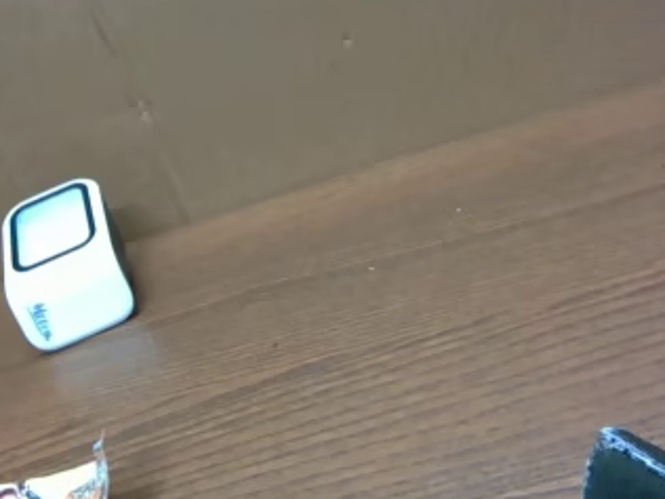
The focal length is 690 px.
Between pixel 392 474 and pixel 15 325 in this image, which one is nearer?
pixel 392 474

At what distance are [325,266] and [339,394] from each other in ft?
0.451

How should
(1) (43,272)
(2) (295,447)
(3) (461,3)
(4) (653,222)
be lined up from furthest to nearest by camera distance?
(3) (461,3) > (1) (43,272) > (4) (653,222) > (2) (295,447)

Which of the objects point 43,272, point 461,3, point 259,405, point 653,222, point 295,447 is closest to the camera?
point 295,447

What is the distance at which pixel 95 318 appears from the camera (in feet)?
1.689

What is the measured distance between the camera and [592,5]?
56.5 centimetres

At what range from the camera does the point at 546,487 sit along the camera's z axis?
0.983 ft

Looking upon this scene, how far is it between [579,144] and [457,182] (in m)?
0.094

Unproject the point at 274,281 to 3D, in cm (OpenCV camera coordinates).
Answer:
(-4.4, 2.3, 50.9)

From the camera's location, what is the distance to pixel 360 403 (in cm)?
37.3

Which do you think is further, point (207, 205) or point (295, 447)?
point (207, 205)

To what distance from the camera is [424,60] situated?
0.583 meters

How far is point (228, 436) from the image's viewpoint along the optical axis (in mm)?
381

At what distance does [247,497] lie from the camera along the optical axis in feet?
1.115

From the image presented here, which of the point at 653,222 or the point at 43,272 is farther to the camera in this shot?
the point at 43,272

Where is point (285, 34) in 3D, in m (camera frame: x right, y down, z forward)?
(-0.041, -0.182, 0.568)

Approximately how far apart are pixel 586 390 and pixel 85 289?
0.349 metres

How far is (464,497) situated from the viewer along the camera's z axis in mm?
307

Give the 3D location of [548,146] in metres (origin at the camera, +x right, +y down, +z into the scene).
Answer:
(0.167, -0.081, 0.553)

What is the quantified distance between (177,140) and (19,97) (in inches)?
5.90

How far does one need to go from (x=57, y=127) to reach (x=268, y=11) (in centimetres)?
22.4

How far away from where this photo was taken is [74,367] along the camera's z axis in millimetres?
493

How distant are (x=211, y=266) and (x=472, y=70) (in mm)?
275
